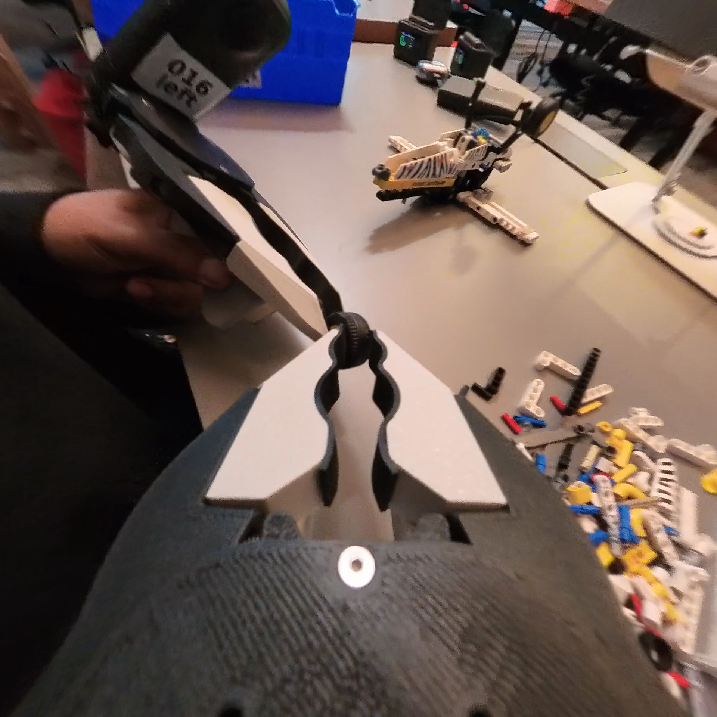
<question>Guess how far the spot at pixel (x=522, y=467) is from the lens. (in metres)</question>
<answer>0.071 metres</answer>
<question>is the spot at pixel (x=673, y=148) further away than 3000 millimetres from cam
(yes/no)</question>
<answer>no</answer>
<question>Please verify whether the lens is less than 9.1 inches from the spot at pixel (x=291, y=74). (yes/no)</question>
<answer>no</answer>
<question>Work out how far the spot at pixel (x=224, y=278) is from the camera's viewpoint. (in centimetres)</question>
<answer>16.0 centimetres</answer>
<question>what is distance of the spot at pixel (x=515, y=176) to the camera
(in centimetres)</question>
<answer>42.0 centimetres</answer>
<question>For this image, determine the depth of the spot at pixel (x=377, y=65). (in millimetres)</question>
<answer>564 millimetres</answer>
